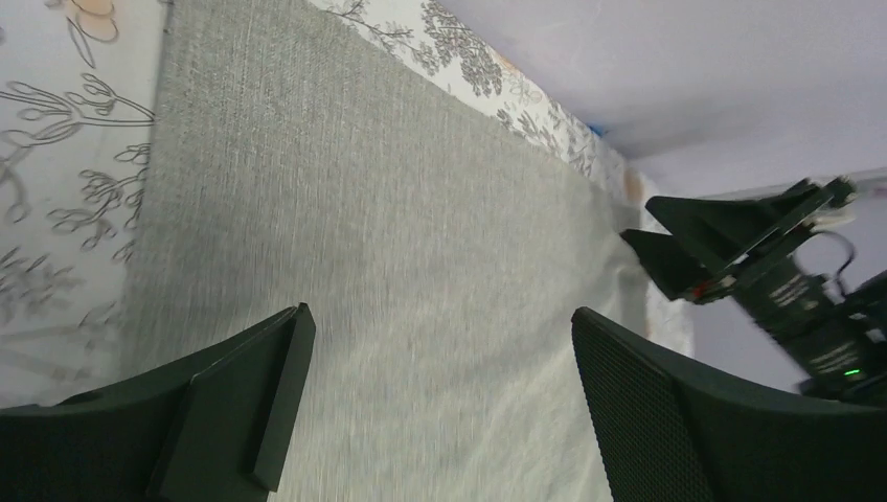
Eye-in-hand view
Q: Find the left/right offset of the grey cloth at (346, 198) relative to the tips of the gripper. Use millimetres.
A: Roughly 40 millimetres to the left.
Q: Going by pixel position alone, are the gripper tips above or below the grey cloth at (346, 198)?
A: The gripper tips appear below the grey cloth at (346, 198) in the image.
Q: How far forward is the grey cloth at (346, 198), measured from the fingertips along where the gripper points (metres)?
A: 0.059 metres ahead.
